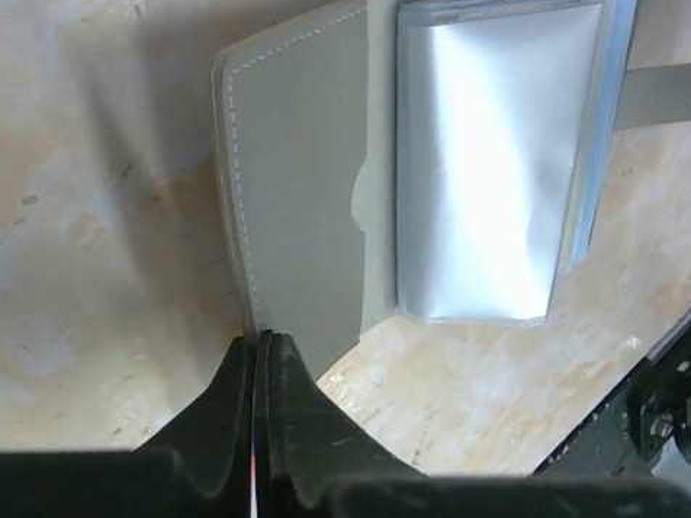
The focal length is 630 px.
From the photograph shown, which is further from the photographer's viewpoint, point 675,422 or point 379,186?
point 675,422

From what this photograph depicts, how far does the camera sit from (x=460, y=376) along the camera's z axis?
26.0 cm

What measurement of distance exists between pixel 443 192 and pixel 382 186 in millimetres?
17

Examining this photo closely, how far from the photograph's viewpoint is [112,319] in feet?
0.485

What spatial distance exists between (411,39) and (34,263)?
107 mm

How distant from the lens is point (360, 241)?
176mm

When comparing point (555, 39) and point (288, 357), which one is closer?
point (288, 357)

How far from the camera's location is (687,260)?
36.0 cm

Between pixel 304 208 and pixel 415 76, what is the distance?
0.048 metres

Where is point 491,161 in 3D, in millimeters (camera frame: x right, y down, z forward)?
(39, -26, 177)

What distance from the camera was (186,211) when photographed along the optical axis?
0.492 feet

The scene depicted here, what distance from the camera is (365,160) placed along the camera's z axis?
16.8 centimetres

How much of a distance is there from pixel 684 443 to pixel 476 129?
0.328 m

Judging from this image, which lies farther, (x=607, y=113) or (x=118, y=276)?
(x=607, y=113)

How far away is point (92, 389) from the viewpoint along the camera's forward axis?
5.95 inches

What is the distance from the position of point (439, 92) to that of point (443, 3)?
0.071 ft

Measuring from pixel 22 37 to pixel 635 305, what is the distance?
1.035ft

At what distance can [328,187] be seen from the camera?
0.156m

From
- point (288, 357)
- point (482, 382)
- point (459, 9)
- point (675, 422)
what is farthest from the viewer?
point (675, 422)

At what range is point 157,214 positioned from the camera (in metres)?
0.145

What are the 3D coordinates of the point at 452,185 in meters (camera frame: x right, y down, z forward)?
(0.029, -0.020, 0.179)

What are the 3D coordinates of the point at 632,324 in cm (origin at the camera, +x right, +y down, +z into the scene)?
(14.8, 3.4, 34.8)

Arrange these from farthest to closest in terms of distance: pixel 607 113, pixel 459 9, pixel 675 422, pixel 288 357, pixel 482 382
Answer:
pixel 675 422 > pixel 482 382 > pixel 607 113 > pixel 459 9 > pixel 288 357
